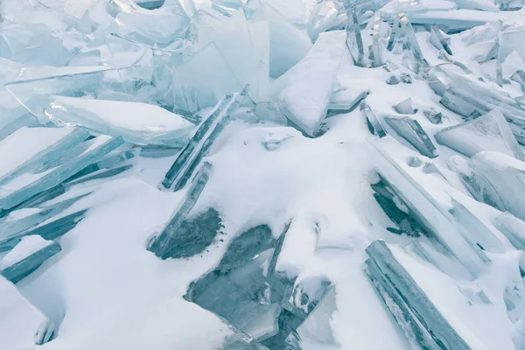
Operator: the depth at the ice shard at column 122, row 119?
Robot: 3.06 meters
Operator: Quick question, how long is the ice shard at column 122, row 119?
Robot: 0.95 meters
